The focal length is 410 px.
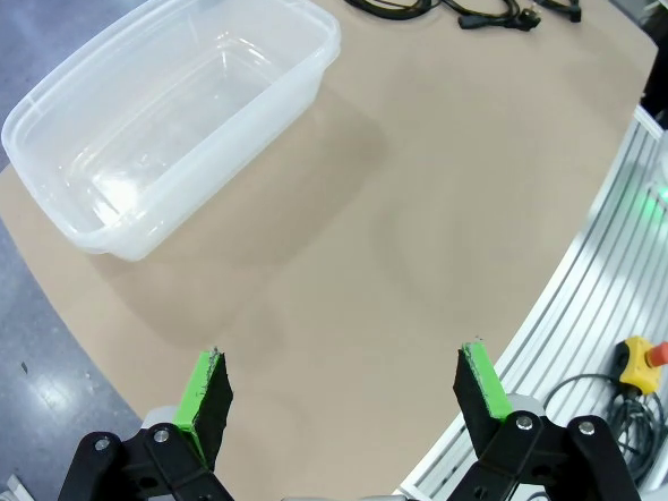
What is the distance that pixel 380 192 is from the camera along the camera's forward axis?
0.449m

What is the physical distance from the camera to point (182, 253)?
1.323 feet

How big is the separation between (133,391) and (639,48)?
1095mm

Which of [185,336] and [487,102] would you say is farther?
[487,102]

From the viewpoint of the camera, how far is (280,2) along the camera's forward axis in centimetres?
39.4

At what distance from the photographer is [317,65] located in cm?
36.7

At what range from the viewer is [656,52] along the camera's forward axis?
0.663 metres

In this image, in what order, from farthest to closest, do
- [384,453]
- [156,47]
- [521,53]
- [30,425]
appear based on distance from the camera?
[30,425] > [521,53] > [156,47] > [384,453]

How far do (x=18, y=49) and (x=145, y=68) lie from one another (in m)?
2.035

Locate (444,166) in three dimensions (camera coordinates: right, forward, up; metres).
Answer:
(0.131, 0.469, 0.100)

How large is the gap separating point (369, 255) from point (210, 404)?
1.050 ft

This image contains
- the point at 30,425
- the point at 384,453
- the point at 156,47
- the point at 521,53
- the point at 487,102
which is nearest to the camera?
the point at 384,453

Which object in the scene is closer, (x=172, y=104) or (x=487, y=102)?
(x=172, y=104)

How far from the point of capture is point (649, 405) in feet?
1.795

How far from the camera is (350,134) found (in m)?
0.469

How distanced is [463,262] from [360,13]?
396 millimetres

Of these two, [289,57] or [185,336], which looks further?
[289,57]

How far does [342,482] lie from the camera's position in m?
0.349

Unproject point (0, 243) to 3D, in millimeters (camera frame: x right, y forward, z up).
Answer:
(-1320, 1239, 32)

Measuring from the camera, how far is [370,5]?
53.9 cm

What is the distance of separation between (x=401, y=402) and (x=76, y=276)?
0.364 metres

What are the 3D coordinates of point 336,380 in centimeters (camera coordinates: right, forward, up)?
(0.2, 38.1, -12.4)

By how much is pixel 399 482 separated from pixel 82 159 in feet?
1.603
